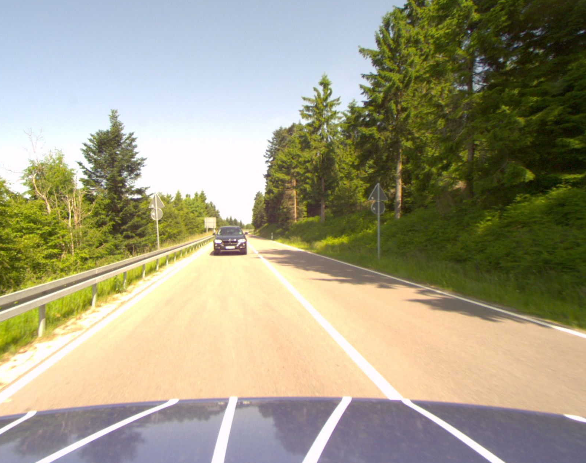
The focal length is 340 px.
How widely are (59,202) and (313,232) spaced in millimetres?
24803

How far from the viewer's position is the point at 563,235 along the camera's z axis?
35.2ft

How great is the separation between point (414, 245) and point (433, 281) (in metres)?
6.13

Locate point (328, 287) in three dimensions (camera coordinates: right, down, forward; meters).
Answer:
(0.84, 1.54, 9.45)

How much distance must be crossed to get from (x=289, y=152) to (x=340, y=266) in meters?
39.2

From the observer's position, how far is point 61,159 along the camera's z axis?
21.8 meters

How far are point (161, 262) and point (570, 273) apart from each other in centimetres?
1345

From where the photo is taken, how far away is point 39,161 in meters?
19.9

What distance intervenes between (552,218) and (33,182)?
24.2 meters

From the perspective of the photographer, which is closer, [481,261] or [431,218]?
[481,261]

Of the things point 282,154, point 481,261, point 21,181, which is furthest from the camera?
point 282,154

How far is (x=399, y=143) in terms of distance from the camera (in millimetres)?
28052

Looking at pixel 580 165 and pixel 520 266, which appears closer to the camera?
pixel 520 266

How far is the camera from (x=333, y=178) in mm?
40243

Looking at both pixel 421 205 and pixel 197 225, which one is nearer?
pixel 421 205

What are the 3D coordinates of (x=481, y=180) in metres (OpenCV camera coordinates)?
(7.71, -2.16, 16.01)

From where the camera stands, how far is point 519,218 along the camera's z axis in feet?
42.9

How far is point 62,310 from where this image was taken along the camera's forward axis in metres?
5.70

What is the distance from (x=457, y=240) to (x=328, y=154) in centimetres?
2628

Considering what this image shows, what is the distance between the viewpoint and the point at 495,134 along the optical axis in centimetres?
1345

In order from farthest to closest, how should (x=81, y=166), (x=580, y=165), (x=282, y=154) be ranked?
(x=282, y=154)
(x=81, y=166)
(x=580, y=165)

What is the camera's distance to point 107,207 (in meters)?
27.9

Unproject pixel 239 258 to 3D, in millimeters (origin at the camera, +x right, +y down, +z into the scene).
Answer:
(-3058, 1469, 17863)
